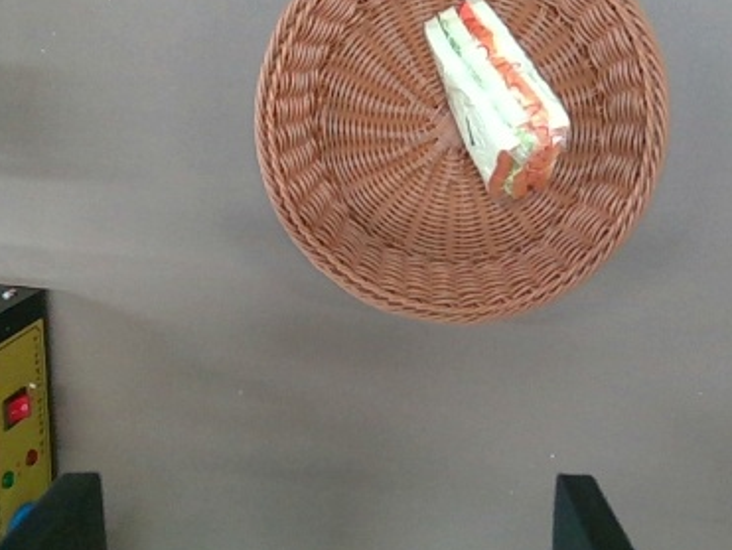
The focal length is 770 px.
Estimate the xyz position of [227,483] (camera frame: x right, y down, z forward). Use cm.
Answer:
(-12.3, 18.7, 69.8)

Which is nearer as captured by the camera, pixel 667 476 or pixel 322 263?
pixel 322 263

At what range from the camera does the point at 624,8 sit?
1.671 feet

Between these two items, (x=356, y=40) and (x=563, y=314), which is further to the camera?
(x=563, y=314)

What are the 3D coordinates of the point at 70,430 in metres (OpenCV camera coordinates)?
(-0.265, 0.140, 0.702)

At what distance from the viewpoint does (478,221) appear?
601 millimetres

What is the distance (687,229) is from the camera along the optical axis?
593 millimetres

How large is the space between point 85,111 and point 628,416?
20.24 inches

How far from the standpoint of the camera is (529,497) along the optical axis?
668mm

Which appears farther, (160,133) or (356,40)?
(160,133)

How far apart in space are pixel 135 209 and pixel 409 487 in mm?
335

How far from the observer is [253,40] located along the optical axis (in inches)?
23.32

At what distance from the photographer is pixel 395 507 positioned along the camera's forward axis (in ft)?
2.25

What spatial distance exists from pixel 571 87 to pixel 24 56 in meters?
0.43

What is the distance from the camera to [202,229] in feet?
2.09

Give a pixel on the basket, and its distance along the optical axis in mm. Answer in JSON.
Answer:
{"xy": [348, 182], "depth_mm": 607}

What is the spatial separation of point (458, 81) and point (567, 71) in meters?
0.11

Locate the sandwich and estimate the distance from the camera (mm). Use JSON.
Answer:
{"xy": [500, 123], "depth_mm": 478}

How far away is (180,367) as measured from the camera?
67.3cm
